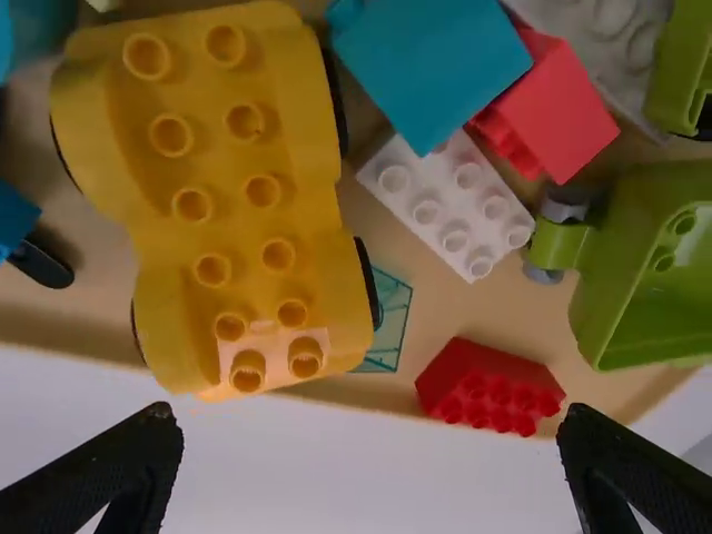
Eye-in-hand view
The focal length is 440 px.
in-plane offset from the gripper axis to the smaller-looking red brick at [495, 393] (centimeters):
6 to the right; 6 down
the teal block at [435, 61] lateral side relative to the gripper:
right
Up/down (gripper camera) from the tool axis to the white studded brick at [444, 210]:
up
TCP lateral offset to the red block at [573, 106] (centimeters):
5 to the right
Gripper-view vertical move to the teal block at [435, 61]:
up
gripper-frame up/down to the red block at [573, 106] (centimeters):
6 up
